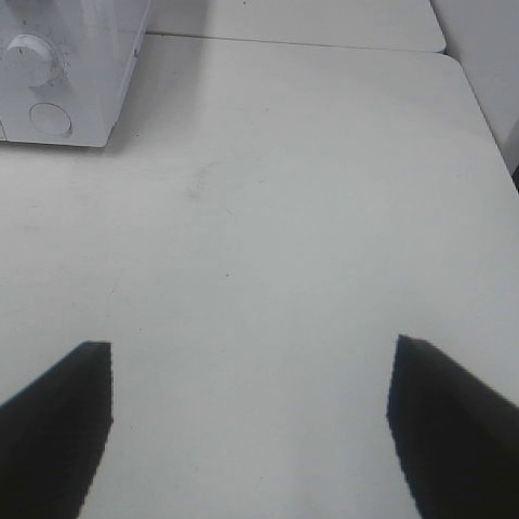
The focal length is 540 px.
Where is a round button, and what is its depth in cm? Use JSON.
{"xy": [51, 119], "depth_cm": 49.2}
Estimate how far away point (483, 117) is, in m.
0.622
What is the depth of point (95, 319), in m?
0.409
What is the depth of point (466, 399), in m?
0.090
